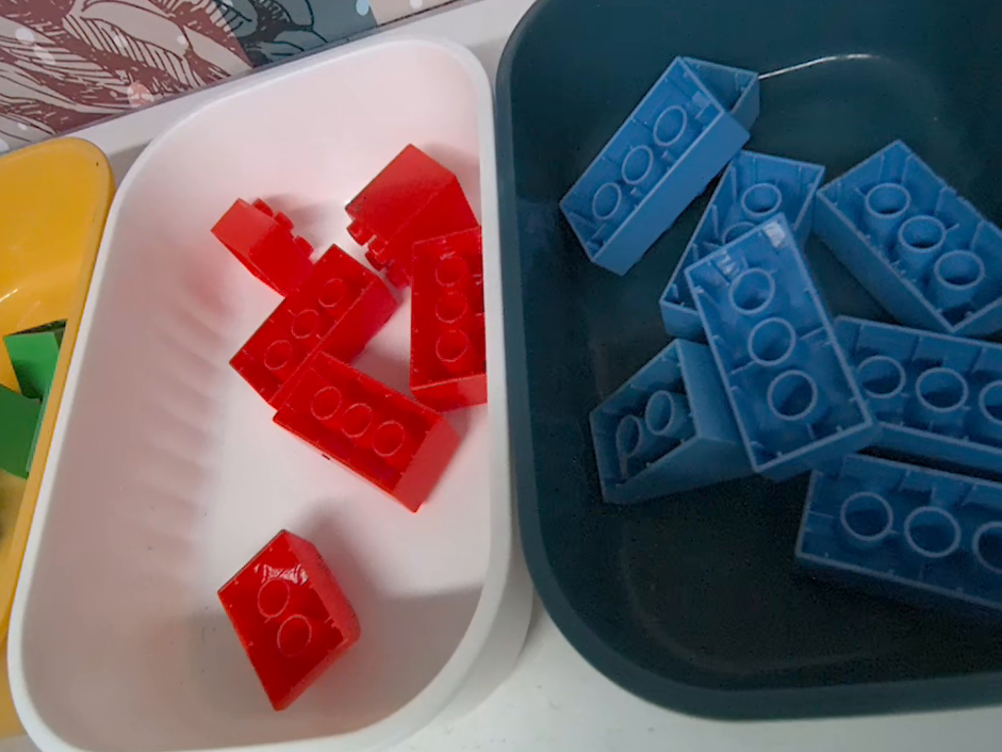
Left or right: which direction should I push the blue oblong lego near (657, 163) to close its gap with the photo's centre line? Left
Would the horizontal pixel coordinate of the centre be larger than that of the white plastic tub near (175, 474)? Yes
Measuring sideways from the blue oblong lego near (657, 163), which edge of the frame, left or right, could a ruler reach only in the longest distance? Left
